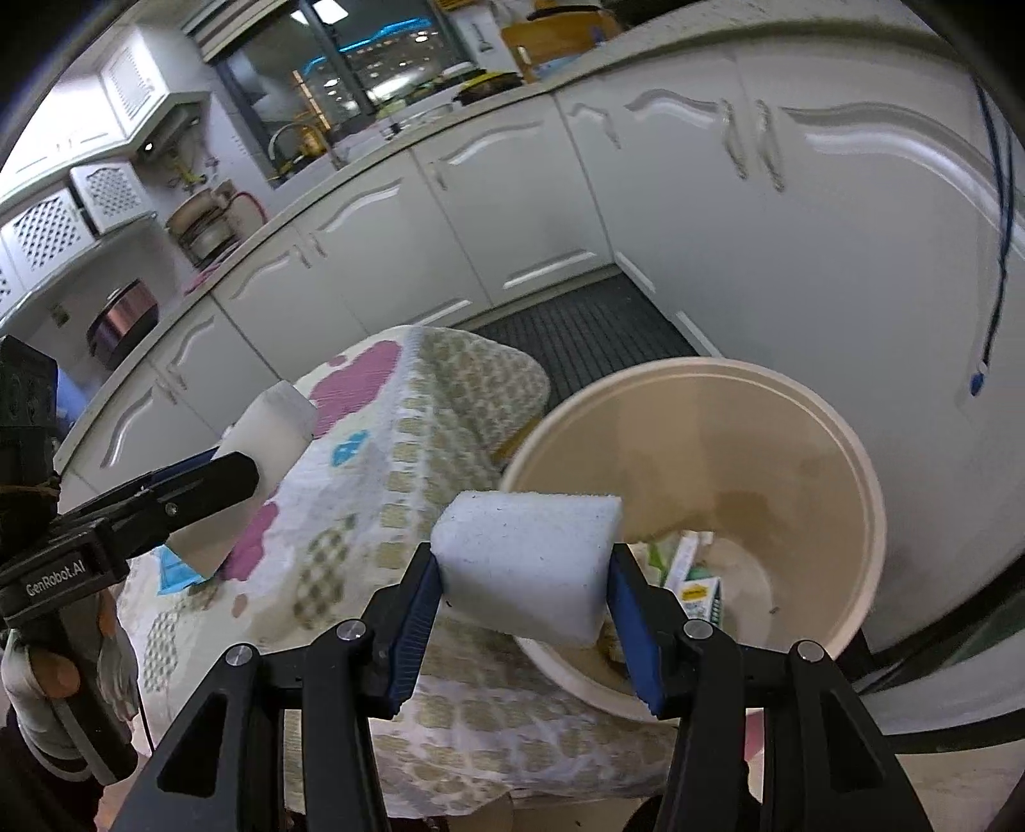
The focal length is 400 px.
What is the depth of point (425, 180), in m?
0.986
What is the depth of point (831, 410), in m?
0.213
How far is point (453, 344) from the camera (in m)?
0.432
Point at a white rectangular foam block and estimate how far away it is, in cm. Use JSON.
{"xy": [529, 564], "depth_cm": 10.3}
